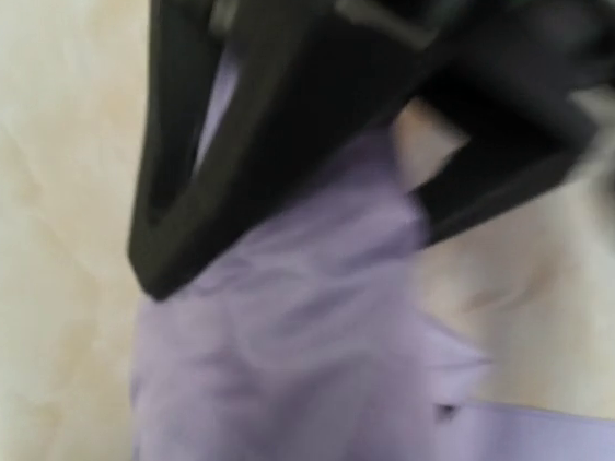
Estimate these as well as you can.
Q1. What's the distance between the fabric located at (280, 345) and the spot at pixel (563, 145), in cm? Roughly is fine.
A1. It's about 6 centimeters.

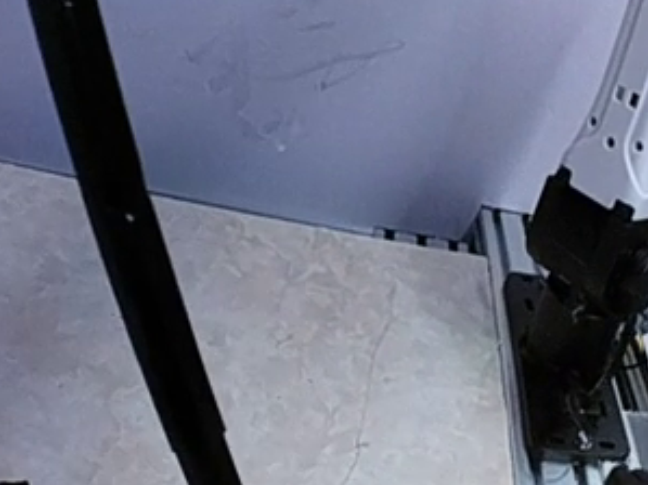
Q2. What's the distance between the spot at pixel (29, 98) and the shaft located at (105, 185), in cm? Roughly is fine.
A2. It's about 69 centimeters.

